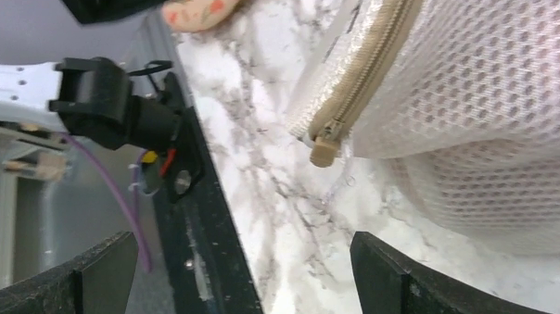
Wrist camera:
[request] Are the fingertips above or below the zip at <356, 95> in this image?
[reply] below
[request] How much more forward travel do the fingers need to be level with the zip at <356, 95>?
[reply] roughly 1.2 in
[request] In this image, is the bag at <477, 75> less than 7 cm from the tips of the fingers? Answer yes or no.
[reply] no
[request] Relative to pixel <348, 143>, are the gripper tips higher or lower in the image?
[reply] lower
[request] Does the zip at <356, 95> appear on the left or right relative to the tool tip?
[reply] right
